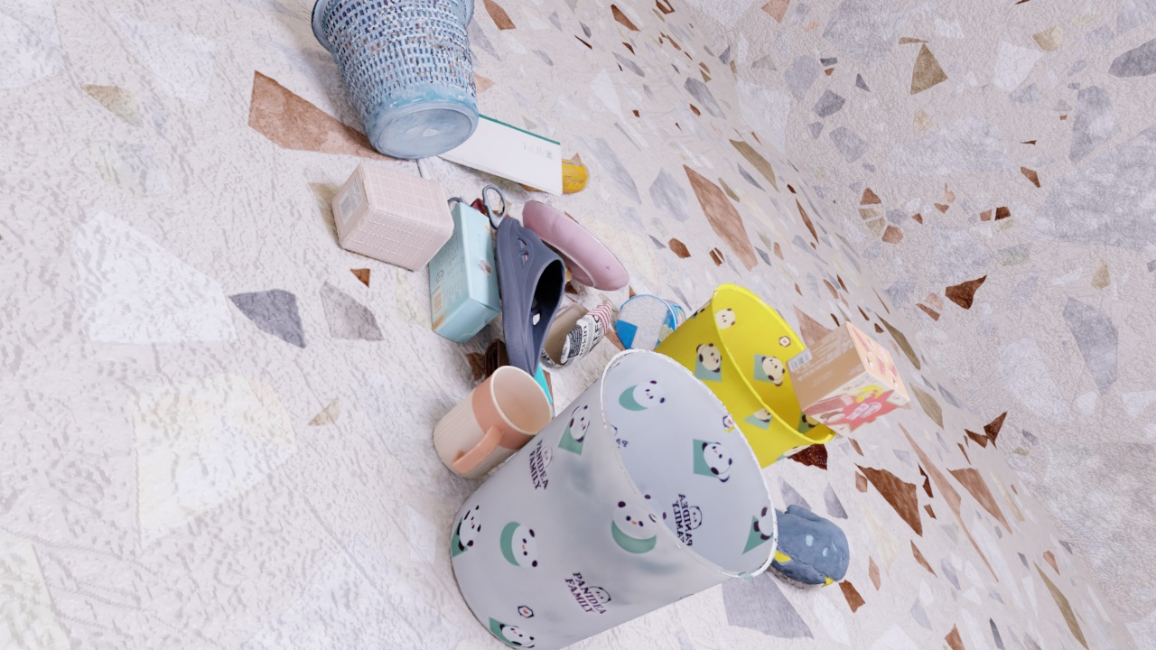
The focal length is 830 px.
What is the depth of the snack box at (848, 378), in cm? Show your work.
Endpoints: (798, 402), (891, 356)
Physical span: about 12.3 cm
Span in the image = sqrt((891 - 798)^2 + (402 - 356)^2) = 104 px
Distance = focal length * physical span / span in the image = 830 * 12.3 / 104 = 98.2 cm
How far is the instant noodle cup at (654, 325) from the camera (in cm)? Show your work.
Endpoints: (614, 321), (684, 321)
Physical span: about 11.1 cm
Span in the image = 684 - 614 = 70 px
Distance = focal length * physical span / span in the image = 830 * 11.1 / 70 = 131.6 cm
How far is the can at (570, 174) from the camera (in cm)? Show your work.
Endpoints: (524, 189), (577, 157)
Physical span: about 10.6 cm
Span in the image = sqrt((577 - 524)^2 + (189 - 157)^2) = 62 px
Distance = focal length * physical span / span in the image = 830 * 10.6 / 62 = 141.9 cm
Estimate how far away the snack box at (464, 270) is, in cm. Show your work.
Endpoints: (458, 198), (467, 341)
Physical span: about 18.0 cm
Span in the image = sqrt((467 - 458)^2 + (341 - 198)^2) = 143 px
Distance = focal length * physical span / span in the image = 830 * 18.0 / 143 = 104.5 cm
